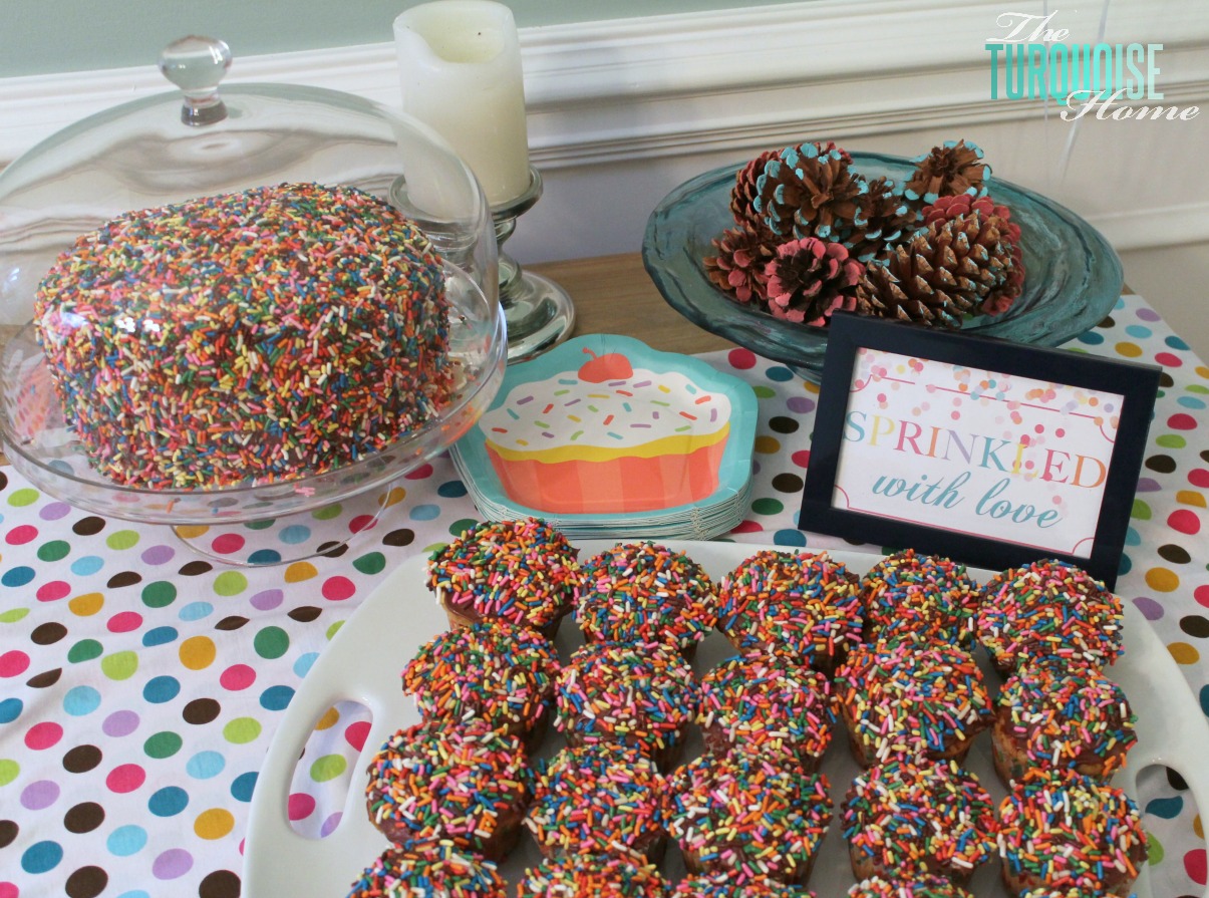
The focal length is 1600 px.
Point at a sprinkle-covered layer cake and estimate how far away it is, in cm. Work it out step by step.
Location: (245, 336)
Endpoints: (48, 361), (443, 311)
Size in the image = sqrt((443 - 48)^2 + (361 - 311)^2) = 398 px
True size ≈ 22.8 cm
Distance from the camera = focal length * true size / size in the image = 1600 * 22.8 / 398 = 91.7 cm
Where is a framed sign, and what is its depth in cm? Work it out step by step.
Location: (974, 446)
Endpoints: (815, 424), (1139, 468)
Size in the image = sqrt((1139 - 815)^2 + (468 - 424)^2) = 327 px
True size ≈ 19.4 cm
Distance from the camera = focal length * true size / size in the image = 1600 * 19.4 / 327 = 94.9 cm
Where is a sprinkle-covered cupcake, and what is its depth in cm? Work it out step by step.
Location: (748, 817)
Endpoints: (671, 804), (826, 832)
Size in the image = sqrt((826 - 671)^2 + (832 - 804)^2) = 158 px
True size ≈ 8.0 cm
Distance from the camera = focal length * true size / size in the image = 1600 * 8.0 / 158 = 81.0 cm
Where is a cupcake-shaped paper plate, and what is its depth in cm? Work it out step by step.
Location: (615, 442)
Endpoints: (459, 442), (753, 442)
Size in the image = 753 - 459 = 294 px
True size ≈ 19.7 cm
Distance from the camera = focal length * true size / size in the image = 1600 * 19.7 / 294 = 107.2 cm
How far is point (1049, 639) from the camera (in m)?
0.885
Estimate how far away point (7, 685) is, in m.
0.933
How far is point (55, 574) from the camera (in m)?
1.009
